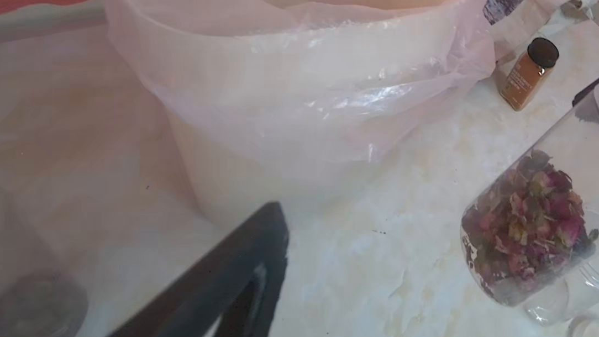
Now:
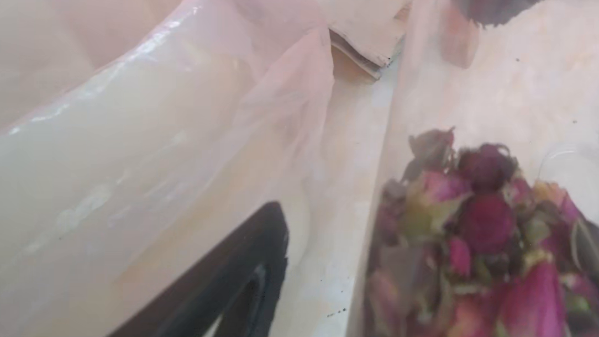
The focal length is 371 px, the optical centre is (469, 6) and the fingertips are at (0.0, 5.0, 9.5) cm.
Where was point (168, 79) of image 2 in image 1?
[445, 28]
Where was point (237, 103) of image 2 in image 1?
[457, 57]
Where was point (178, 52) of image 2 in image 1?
[456, 17]
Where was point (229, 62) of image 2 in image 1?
[460, 32]
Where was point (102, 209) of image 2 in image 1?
[393, 76]
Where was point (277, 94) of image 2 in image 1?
[473, 63]
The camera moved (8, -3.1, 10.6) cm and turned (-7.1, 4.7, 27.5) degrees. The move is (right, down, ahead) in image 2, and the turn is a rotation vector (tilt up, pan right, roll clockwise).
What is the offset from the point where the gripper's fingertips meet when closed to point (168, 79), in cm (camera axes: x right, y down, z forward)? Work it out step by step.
Match in image 1: (445, 28)
Lens distortion: small
With the camera's turn undone = (445, 28) rotated by (7.1, -4.7, -27.5) degrees = (418, 0)
Parallax in x = 418 - 168 = 250 px
Pixels from centre = 418 - 469 = -51 px
Depth = (focal length · move right - pixels from centre · move ahead) / parallax = (371 · 8 - (-51) · 10.6) / 250 = (2968 - (-540.6)) / 250 = 3508.6 / 250 = 14.0 cm
Right of the camera ≈ -11.4 cm
Down from the camera ≈ 2.6 cm
Offset = (right, down, depth) - fingertips = (-11.4, 2.6, 14.0) - (0.0, 5.0, 9.5) = (-11.4, -2.4, 4.5) cm
Between the fingers? no
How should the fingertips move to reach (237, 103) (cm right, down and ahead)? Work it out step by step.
Match in image 1: (457, 57)
Lens distortion: small
With the camera's turn undone = (457, 57) rotated by (7.1, -4.7, -27.5) degrees = (442, 19)
Parallax in x = 442 - 237 = 205 px
Pixels from centre = 442 - 469 = -27 px
Depth = (focal length · move right - pixels from centre · move ahead) / parallax = (371 · 8 - (-27) · 10.6) / 205 = (2968 - (-286.2)) / 205 = 3254.2 / 205 = 15.9 cm
Right of the camera ≈ -9.9 cm
Down from the camera ≈ 3.9 cm
Offset = (right, down, depth) - fingertips = (-9.9, 3.9, 15.9) - (0.0, 5.0, 9.5) = (-9.9, -1.1, 6.4) cm
Between the fingers? no
